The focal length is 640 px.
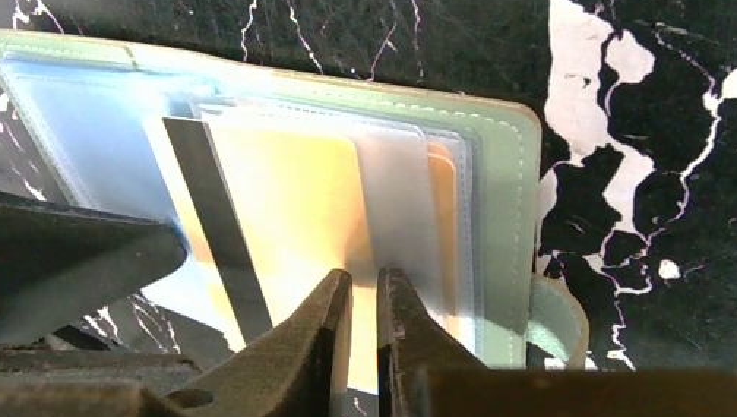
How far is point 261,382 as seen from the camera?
0.080 m

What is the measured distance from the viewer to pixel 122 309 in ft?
0.895

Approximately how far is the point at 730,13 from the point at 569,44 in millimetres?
24

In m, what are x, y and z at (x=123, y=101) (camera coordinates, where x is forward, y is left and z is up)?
(0.171, 0.065, 0.028)

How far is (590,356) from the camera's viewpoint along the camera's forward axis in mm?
143

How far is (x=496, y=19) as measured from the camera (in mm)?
106

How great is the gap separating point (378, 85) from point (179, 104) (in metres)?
0.059

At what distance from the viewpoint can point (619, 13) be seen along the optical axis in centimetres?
9.5

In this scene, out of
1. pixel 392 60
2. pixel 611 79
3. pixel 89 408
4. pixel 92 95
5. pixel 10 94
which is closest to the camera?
pixel 89 408

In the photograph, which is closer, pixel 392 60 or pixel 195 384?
pixel 195 384

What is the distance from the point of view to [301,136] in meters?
0.143

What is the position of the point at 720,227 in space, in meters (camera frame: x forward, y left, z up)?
(0.107, -0.061, -0.003)

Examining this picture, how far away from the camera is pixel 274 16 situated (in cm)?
13.1

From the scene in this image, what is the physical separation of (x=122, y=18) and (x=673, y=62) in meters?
0.126

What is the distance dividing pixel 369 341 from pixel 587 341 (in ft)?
0.213

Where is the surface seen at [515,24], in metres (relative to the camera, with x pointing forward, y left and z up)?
(0.105, -0.025, 0.031)

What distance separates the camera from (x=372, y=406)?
211 mm

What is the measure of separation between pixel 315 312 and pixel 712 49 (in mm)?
76

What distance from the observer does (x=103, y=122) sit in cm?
18.1

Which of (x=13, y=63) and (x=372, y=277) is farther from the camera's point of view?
(x=13, y=63)

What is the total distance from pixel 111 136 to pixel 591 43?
13.7 cm

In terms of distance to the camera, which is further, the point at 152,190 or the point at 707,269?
the point at 152,190

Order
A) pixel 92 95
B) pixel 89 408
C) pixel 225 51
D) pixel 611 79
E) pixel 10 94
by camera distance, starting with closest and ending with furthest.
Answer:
pixel 89 408, pixel 611 79, pixel 225 51, pixel 92 95, pixel 10 94
